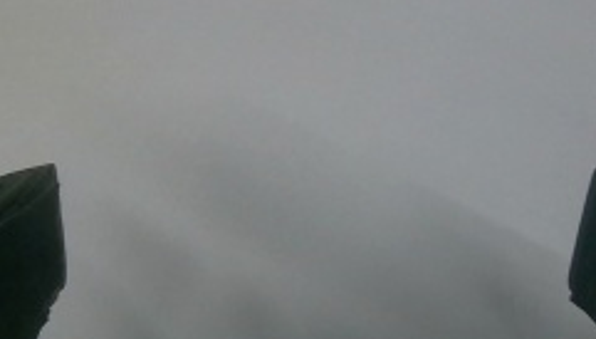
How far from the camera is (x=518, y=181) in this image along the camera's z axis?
0.542 ft

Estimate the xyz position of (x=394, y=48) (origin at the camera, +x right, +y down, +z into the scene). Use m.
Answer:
(0.034, -0.043, 0.194)

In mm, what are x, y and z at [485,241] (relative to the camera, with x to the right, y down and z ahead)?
(52, 20, 153)

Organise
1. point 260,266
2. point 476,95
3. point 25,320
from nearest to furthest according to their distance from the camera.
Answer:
point 25,320, point 260,266, point 476,95

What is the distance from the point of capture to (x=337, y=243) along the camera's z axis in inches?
5.92

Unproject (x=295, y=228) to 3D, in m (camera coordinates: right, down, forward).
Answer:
(-0.001, 0.017, 0.152)

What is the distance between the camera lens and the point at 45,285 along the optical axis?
0.259 feet

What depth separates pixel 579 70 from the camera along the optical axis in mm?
192

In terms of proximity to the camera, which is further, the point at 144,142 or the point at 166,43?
the point at 166,43

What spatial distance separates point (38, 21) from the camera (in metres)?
0.192

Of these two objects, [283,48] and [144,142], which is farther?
[283,48]

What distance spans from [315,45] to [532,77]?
0.075 m

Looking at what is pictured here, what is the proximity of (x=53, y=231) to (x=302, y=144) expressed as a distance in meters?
0.097

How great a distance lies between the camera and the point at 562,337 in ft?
0.460

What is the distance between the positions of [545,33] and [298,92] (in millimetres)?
96

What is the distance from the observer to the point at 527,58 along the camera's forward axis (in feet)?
0.637

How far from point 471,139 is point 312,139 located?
0.050 m

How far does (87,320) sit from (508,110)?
14.3 cm

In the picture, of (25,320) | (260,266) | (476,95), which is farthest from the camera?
(476,95)

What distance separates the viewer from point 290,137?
169mm

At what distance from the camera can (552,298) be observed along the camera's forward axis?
14.6cm

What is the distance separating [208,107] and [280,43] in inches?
1.51

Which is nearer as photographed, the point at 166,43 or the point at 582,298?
the point at 582,298
